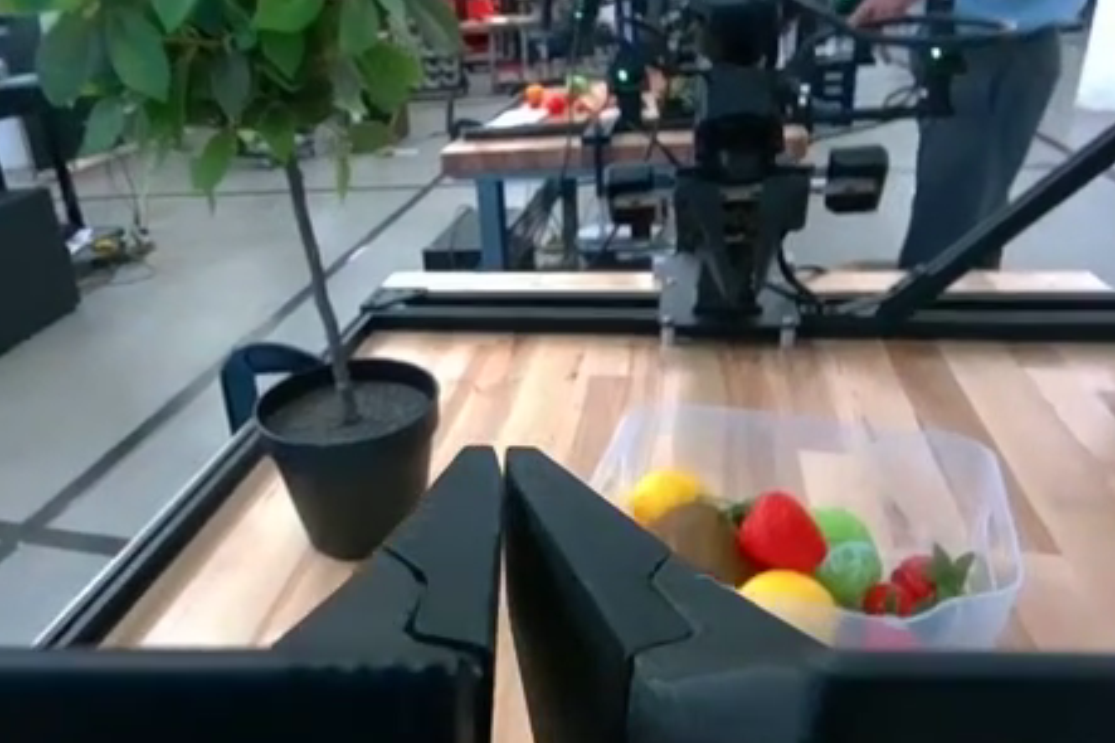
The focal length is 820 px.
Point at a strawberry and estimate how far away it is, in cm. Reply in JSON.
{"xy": [776, 537], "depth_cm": 41.7}
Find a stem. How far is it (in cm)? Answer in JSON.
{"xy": [290, 164], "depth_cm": 41.5}
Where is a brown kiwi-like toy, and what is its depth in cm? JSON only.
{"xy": [693, 527], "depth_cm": 43.6}
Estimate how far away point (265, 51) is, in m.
0.350
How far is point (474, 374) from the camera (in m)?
0.755
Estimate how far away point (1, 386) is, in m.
2.928
